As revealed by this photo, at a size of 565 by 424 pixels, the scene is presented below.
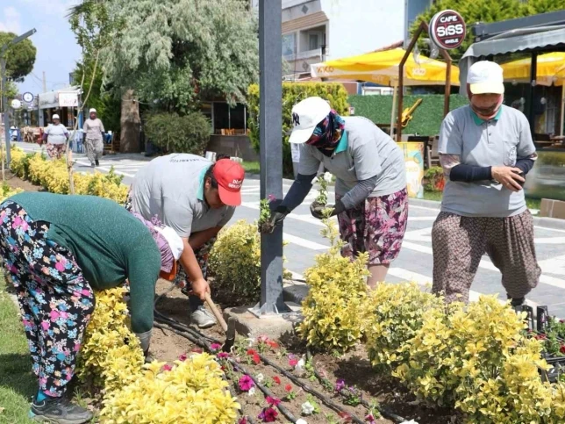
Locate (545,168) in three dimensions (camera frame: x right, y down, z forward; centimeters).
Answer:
(428, -71, 1105)

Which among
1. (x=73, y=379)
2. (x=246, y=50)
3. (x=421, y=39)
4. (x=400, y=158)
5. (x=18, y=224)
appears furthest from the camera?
(x=246, y=50)

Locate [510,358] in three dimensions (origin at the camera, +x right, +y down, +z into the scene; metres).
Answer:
(0.88, 0.56, 2.61)

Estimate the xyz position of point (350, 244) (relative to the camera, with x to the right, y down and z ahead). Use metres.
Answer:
(0.46, 0.22, 4.59)

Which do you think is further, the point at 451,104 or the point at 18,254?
the point at 451,104

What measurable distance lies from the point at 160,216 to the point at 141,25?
67.8 ft

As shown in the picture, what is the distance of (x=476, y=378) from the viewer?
2764 millimetres

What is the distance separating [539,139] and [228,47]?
15.1 meters

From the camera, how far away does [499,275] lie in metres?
6.60

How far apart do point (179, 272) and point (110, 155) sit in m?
24.7

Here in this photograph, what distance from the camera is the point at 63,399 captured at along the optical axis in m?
3.44

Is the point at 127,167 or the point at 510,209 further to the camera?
the point at 127,167

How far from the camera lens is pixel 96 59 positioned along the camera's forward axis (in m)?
9.26

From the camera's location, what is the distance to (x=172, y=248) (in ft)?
11.2

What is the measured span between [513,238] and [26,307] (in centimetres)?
272

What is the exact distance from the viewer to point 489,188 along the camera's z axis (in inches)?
154

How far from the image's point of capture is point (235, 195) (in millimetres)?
3943

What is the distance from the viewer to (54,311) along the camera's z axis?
10.7ft

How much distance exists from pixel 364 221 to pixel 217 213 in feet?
3.22

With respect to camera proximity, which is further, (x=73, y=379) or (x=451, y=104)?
(x=451, y=104)

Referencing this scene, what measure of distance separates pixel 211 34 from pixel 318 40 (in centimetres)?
1165

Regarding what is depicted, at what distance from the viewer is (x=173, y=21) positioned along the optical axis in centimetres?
2376

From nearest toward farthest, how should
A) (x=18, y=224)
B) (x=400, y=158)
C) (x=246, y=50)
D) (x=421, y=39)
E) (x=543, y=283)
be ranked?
1. (x=18, y=224)
2. (x=400, y=158)
3. (x=543, y=283)
4. (x=421, y=39)
5. (x=246, y=50)
